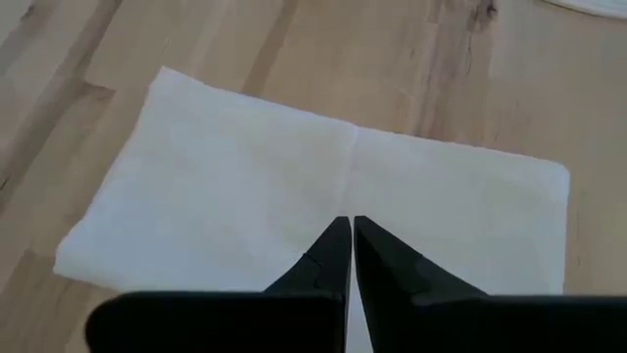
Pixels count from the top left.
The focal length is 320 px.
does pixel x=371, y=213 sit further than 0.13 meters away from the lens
Yes.

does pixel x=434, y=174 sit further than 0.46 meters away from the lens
No.

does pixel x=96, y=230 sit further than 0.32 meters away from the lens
No.

